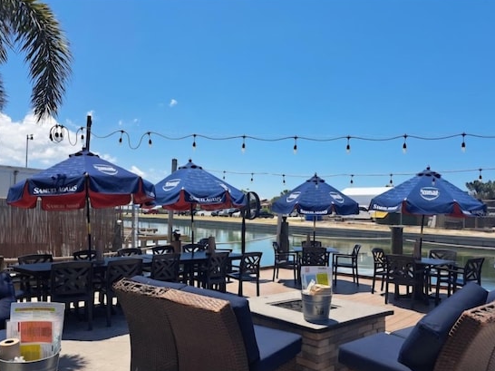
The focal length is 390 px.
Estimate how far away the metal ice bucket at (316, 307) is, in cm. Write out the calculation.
Edges: (318, 294), (318, 324)
True size ≈ 23.6 cm
Size in the image = 324 − 294 = 30 px
Distance from the camera = focal length × true size ÷ size in the image = 390 × 23.6 ÷ 30 = 306.8 cm
